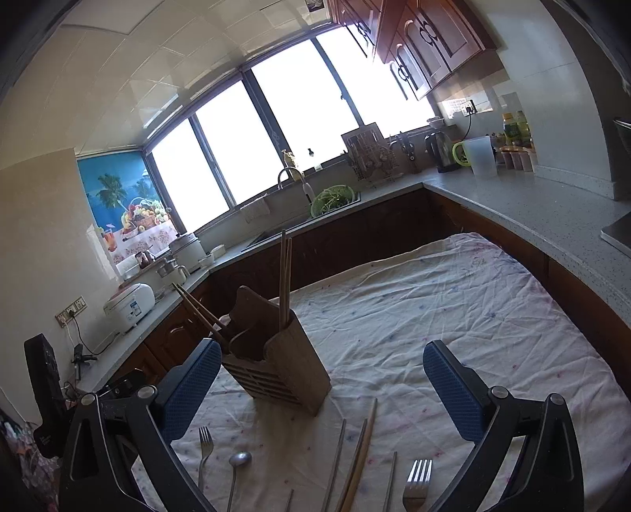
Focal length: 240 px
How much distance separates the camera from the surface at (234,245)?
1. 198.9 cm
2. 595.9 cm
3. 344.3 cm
1. 198.9 cm

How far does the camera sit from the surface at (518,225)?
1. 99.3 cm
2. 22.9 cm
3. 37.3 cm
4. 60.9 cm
3. 37.3 cm

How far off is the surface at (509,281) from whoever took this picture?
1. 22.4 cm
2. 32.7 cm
2. 32.7 cm

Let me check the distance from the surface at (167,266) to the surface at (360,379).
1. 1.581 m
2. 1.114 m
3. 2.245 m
1. 1.581 m

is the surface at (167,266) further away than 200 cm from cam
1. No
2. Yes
1. No

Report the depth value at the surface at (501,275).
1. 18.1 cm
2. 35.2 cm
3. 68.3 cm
2. 35.2 cm

